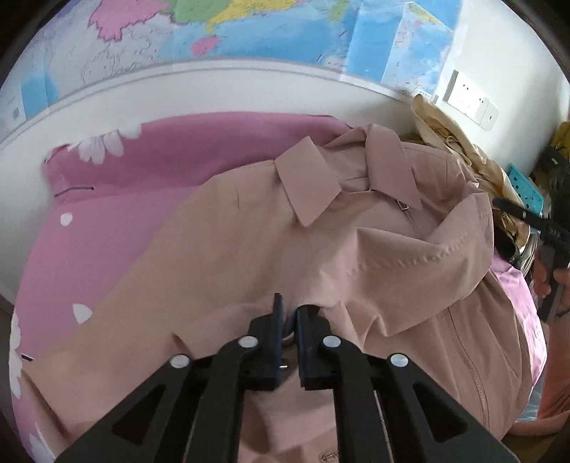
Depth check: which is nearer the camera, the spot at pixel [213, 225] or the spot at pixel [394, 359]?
It looks like the spot at pixel [394, 359] is nearer.
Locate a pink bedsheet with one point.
[118, 221]
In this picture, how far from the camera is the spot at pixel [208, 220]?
Maybe 8.3 inches.
